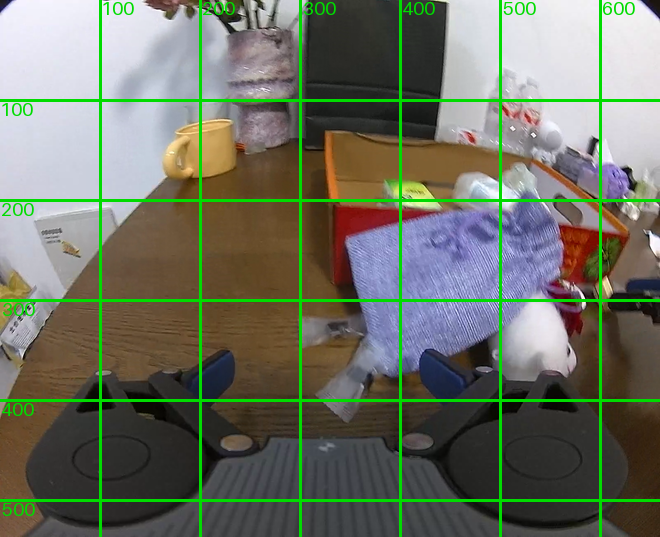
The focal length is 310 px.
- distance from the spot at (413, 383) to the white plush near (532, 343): 0.078 metres
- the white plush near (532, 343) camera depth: 0.150 metres
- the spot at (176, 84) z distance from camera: 0.544 metres
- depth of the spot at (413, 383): 0.177 metres
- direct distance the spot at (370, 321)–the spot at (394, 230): 0.062 metres
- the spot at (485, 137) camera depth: 0.552 metres
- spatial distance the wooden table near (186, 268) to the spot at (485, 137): 0.623 metres
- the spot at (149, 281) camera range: 0.247 metres
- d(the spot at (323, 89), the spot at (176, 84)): 0.362 metres
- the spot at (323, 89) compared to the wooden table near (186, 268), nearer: the wooden table near (186, 268)
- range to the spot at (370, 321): 0.187 metres
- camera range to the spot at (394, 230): 0.200 metres
